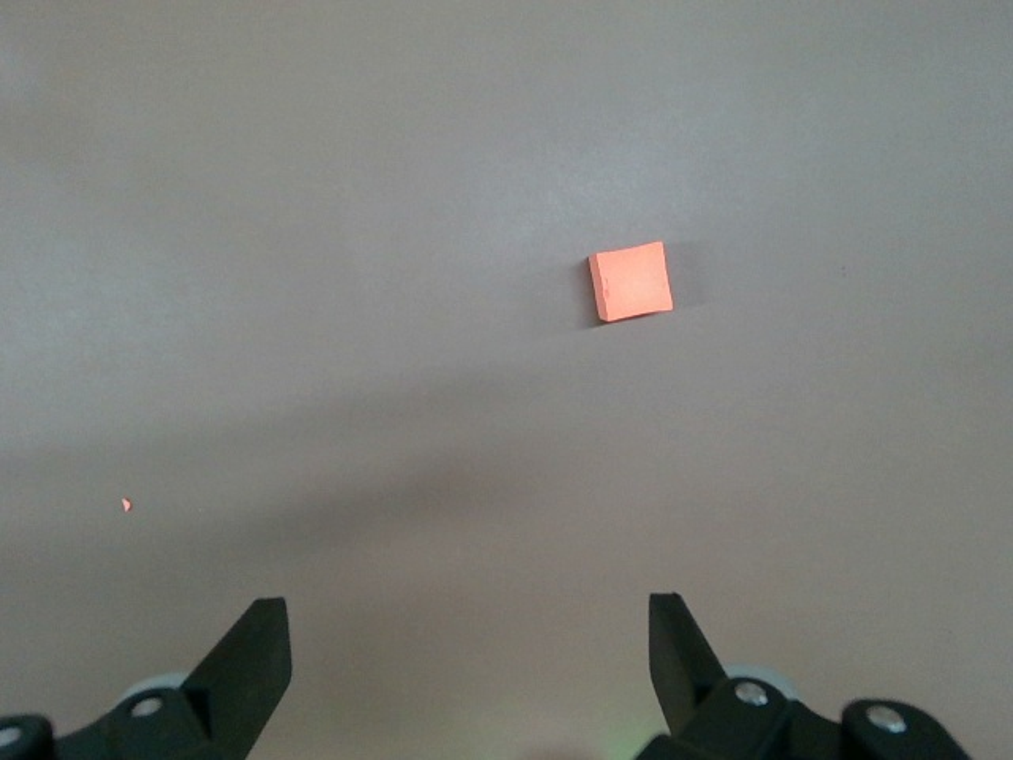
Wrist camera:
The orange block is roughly 6.8 centimeters across.
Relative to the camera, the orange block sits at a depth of 56.2 centimeters.
